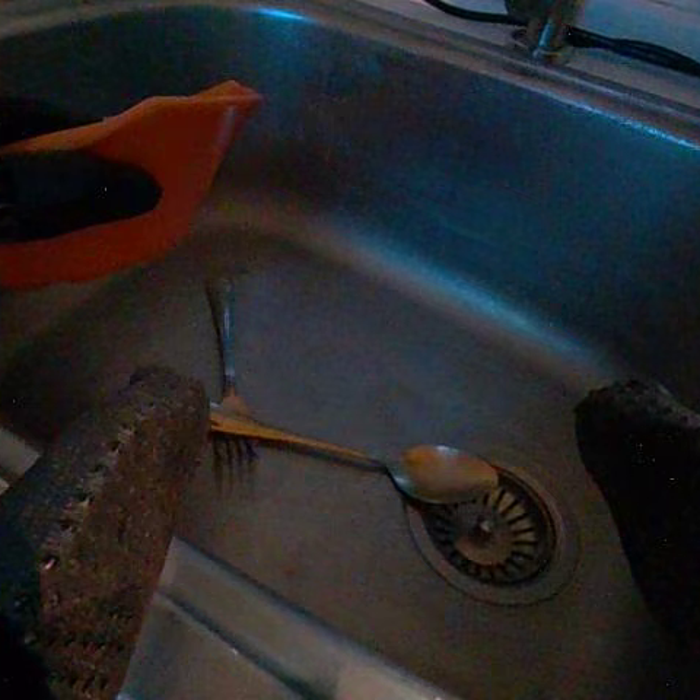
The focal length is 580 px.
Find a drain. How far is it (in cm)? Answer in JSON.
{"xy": [505, 546], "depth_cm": 34.4}
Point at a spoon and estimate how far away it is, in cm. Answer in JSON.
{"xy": [430, 473], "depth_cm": 35.9}
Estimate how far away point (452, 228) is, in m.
0.43
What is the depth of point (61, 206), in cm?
19.2
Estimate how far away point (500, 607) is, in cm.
31.8
